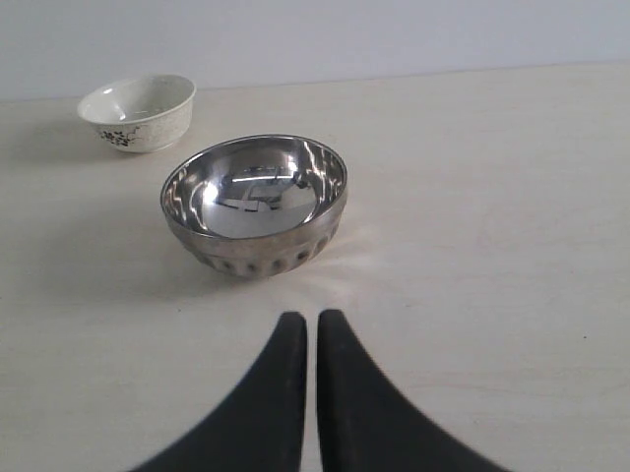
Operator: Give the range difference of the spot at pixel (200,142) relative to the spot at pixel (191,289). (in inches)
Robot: 7.3 inches.
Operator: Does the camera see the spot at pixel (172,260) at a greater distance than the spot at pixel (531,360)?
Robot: Yes.
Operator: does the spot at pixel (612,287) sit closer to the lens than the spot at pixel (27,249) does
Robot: Yes.
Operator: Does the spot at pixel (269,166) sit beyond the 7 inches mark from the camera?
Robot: Yes.
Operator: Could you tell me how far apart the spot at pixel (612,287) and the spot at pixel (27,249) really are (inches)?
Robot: 18.0 inches.
